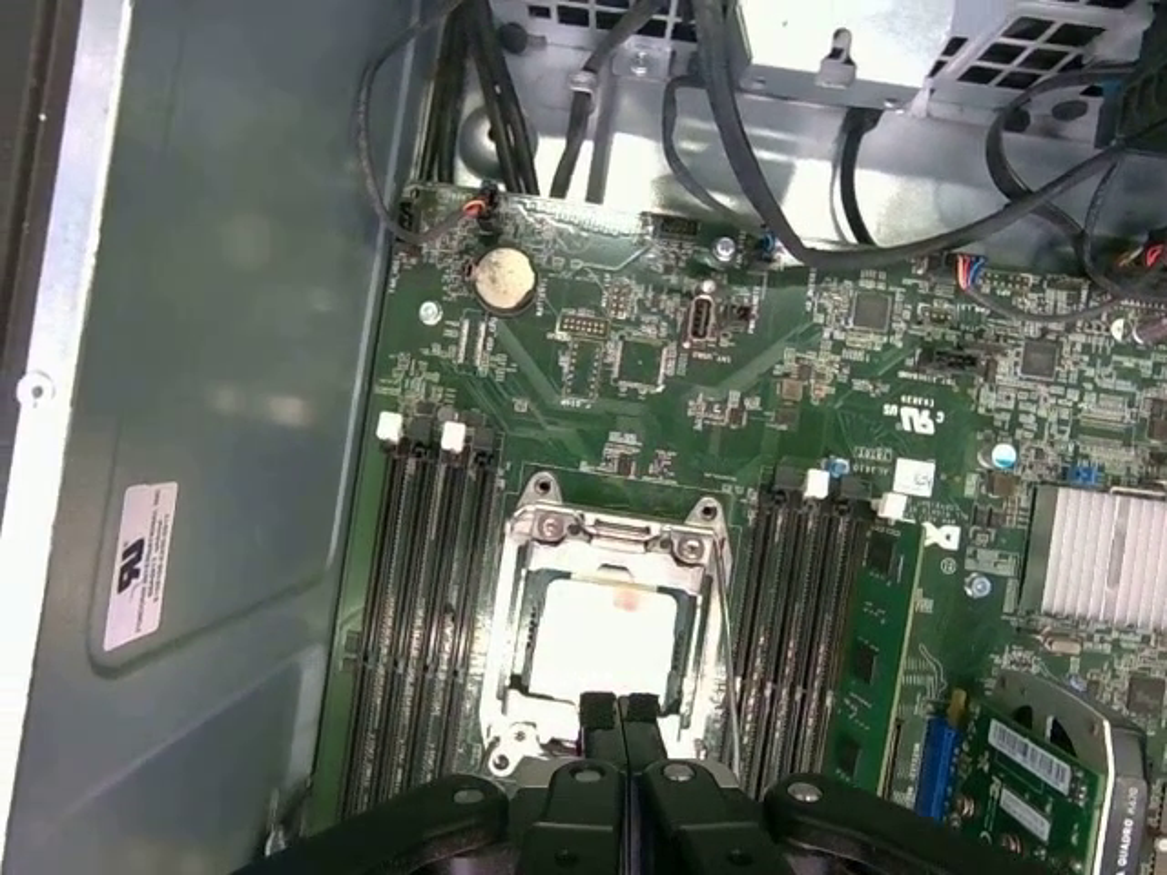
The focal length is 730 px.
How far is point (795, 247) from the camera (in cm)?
22.2
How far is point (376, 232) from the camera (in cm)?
23.5
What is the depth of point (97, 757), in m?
0.130
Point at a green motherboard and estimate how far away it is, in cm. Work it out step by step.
Location: (670, 372)
Edges: (739, 232), (739, 770)
Span in pixels = 770 − 232 = 538 px
Actual span ≈ 17.9 cm
Distance from the camera = focal length × actual span ÷ span in pixels = 730 × 17.9 ÷ 538 = 24.3 cm
